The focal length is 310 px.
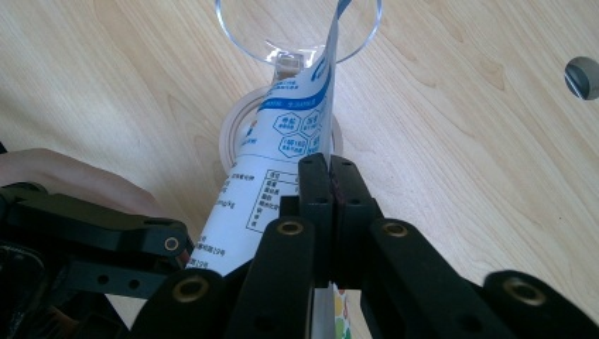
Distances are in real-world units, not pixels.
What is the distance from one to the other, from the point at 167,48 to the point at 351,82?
0.178 metres

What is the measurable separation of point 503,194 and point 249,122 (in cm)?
26.6

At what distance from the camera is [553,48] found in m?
0.332

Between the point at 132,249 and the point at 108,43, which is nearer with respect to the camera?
the point at 132,249

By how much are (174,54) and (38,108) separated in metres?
0.127

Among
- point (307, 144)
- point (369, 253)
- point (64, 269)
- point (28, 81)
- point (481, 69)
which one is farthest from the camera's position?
point (481, 69)

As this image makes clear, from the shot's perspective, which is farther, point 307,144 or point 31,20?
point 31,20

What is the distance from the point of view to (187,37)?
0.956ft

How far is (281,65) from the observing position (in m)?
0.190

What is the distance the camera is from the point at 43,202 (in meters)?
0.105

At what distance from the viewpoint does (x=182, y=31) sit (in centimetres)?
29.1

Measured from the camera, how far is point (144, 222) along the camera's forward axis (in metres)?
0.113

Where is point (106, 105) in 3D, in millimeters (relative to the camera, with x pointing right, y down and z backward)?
(-174, -58, -276)

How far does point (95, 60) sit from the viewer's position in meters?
0.280

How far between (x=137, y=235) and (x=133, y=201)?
0.150 feet

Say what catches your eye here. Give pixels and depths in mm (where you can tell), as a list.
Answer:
- pouch [283,141]: 145 mm
- disc [582,78]: 331 mm
- glass [297,28]

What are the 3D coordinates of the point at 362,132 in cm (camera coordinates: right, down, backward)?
(6.1, -3.6, -29.7)

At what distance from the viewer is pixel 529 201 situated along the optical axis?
307mm
